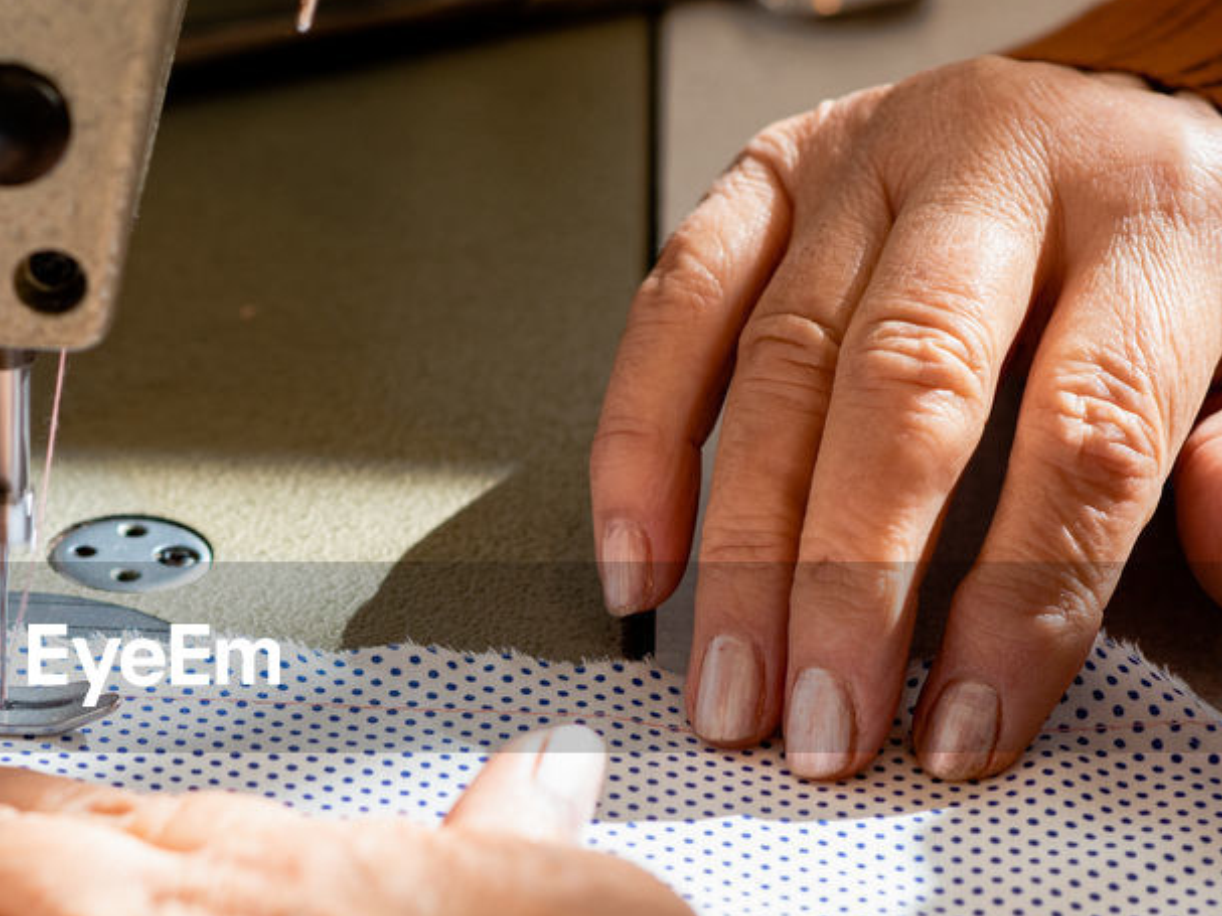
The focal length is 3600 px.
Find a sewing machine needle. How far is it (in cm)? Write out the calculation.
Location: (3, 621)
Edges: (1, 532), (1, 707)
Size in the image = 707 − 532 = 175 px
True size ≈ 3.0 cm
Distance = focal length × true size / size in the image = 3600 × 3.0 / 175 = 61.7 cm
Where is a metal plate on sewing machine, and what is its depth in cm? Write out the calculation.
Location: (129, 552)
Edges: (49, 552), (208, 552)
Size in the image = 208 − 49 = 159 px
True size ≈ 3.0 cm
Distance = focal length × true size / size in the image = 3600 × 3.0 / 159 = 67.9 cm
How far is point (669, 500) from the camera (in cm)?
65.6
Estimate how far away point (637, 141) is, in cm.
81.1
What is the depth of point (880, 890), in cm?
58.2
